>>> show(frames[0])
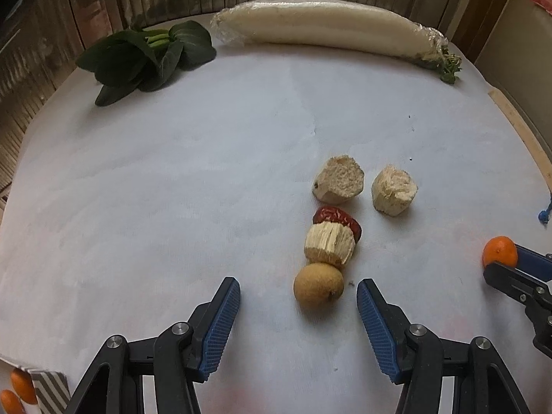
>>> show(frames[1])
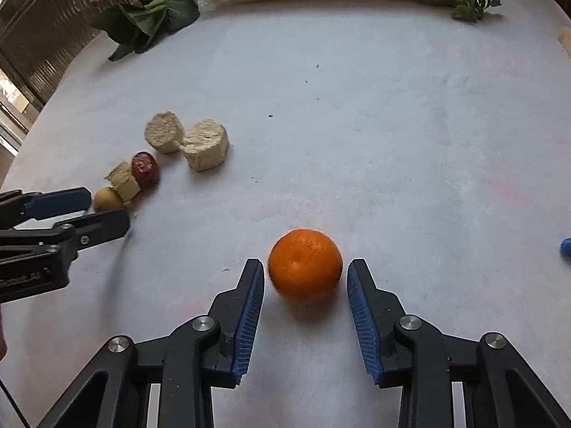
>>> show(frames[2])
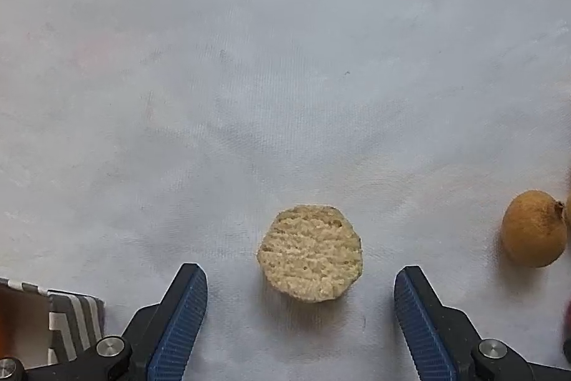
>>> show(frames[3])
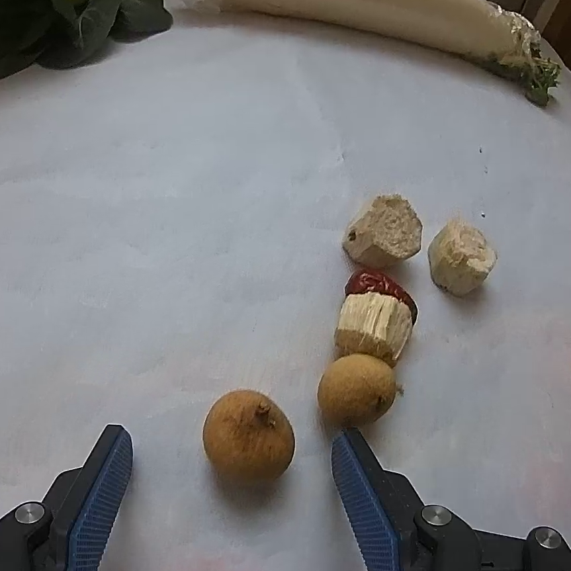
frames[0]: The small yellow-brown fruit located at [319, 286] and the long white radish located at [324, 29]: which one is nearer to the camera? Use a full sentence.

Of the long white radish located at [324, 29] and the small yellow-brown fruit located at [319, 286], the one nearer the lens is the small yellow-brown fruit.

